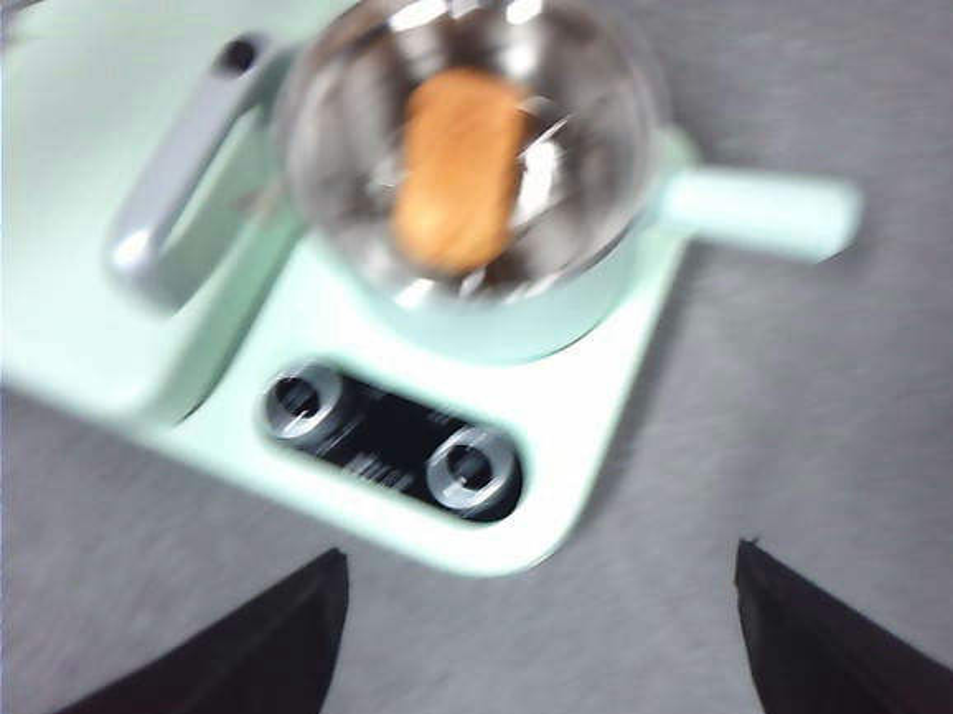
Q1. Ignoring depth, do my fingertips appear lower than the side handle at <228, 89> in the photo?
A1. Yes.

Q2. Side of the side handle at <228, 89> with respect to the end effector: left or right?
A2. Left.

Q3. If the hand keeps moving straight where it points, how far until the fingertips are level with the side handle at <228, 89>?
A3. 245 mm.

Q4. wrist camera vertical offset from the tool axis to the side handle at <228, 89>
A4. 78 mm up.

